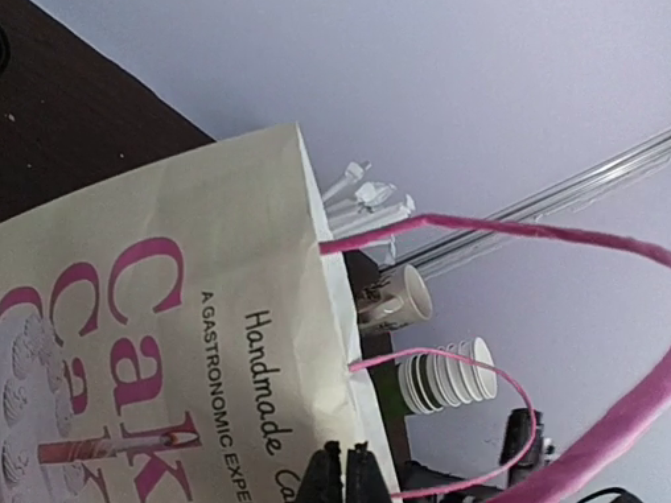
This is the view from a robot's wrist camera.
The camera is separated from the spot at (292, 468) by 98 millimeters.
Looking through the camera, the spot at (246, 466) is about 99 millimeters away.
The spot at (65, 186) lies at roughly 373 millimeters from the camera.
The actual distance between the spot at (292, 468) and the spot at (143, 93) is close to 551 millimeters.
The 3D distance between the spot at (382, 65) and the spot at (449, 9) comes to 121 millimeters.
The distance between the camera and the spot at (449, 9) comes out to 506 millimeters.
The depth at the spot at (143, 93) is 521 millimeters.
